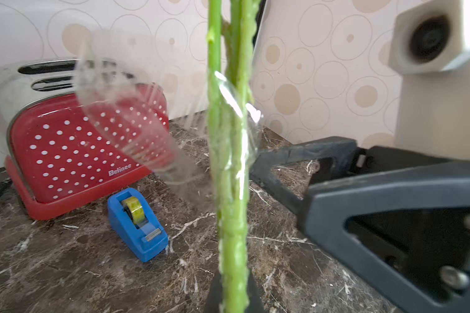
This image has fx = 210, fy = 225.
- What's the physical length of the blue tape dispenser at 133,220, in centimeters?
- around 12.3 centimeters
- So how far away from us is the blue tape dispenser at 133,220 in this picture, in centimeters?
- around 34.8 centimeters
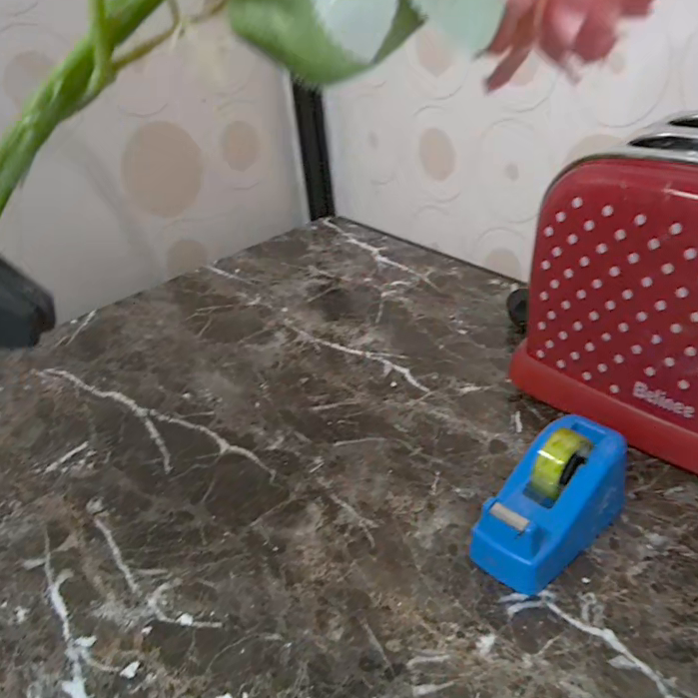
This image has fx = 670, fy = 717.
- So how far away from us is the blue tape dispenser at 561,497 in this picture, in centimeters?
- around 42.2 centimeters
